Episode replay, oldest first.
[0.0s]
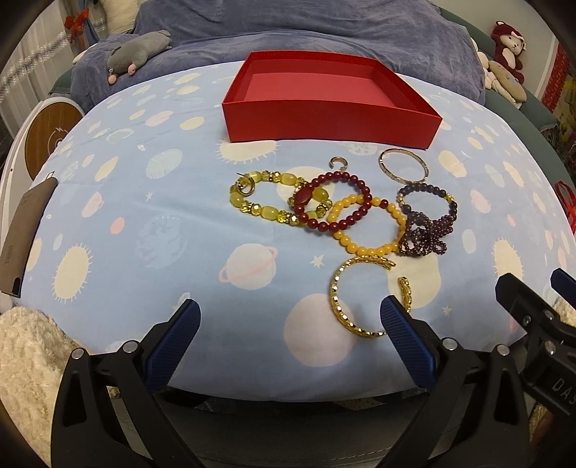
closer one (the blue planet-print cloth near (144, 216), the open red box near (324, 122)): The blue planet-print cloth
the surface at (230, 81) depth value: 325 mm
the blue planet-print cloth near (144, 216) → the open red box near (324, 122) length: 197 mm
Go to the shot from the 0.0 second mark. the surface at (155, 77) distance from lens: 668 mm
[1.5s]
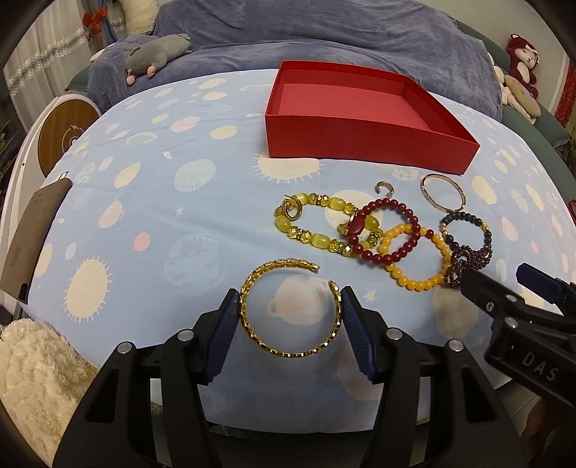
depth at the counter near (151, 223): 174 mm
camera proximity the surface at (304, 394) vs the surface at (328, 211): The surface at (304, 394)
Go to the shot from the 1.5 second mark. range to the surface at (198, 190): 193 mm
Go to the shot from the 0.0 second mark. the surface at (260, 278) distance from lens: 147 mm
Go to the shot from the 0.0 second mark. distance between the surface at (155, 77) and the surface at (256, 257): 1045 mm
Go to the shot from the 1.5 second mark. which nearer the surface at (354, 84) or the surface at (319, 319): The surface at (319, 319)
